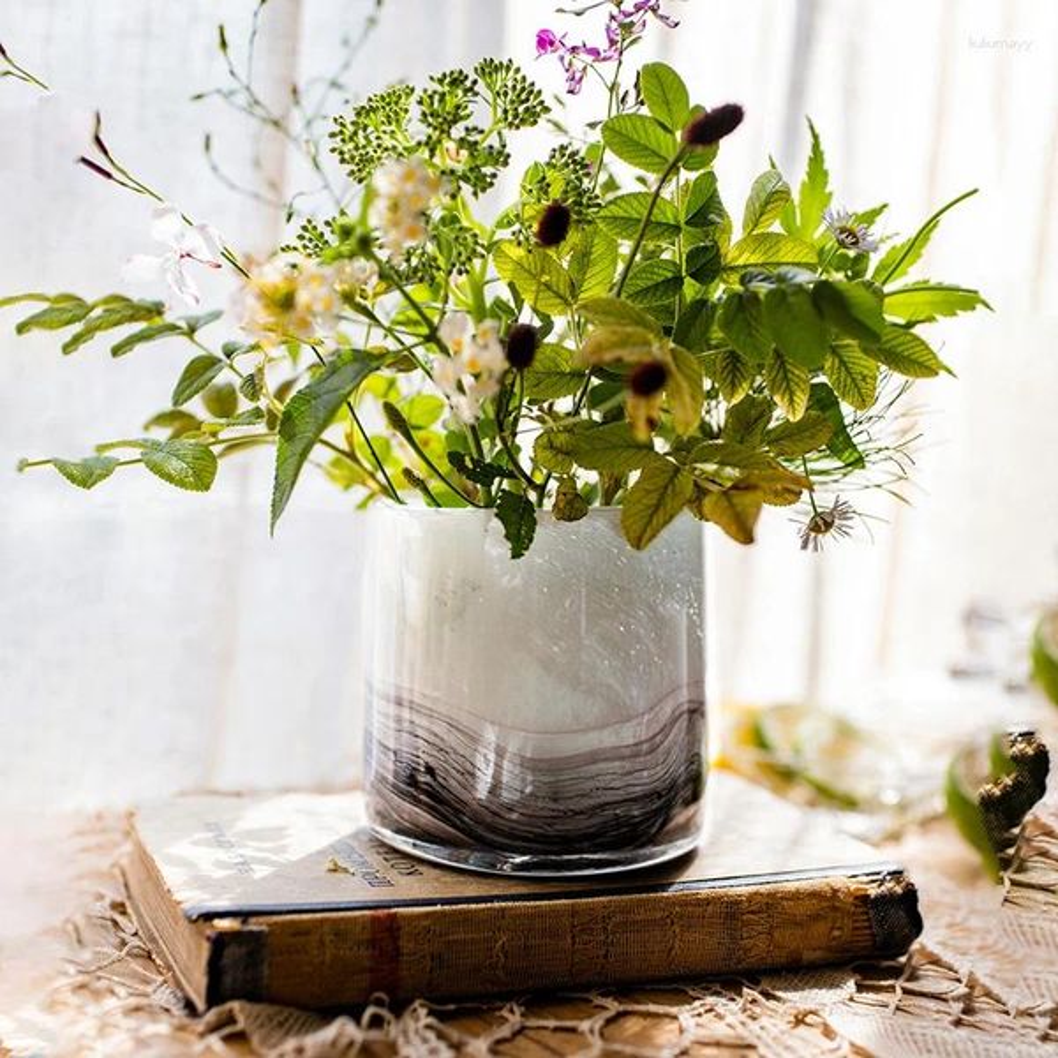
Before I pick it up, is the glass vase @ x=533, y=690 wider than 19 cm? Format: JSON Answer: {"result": false}
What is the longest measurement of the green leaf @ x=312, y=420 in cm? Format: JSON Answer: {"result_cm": 6}
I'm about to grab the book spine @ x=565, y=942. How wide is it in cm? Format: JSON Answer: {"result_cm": 3}
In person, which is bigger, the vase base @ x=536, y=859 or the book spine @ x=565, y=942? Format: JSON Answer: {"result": "book spine"}
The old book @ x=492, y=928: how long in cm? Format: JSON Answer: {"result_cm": 27}
